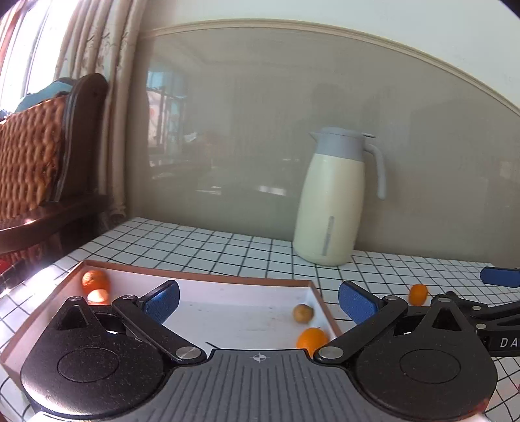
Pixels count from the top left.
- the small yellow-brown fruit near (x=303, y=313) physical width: 0.03m
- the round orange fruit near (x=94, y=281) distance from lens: 0.26m
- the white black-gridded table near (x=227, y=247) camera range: 0.51m
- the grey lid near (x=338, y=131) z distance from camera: 0.41m
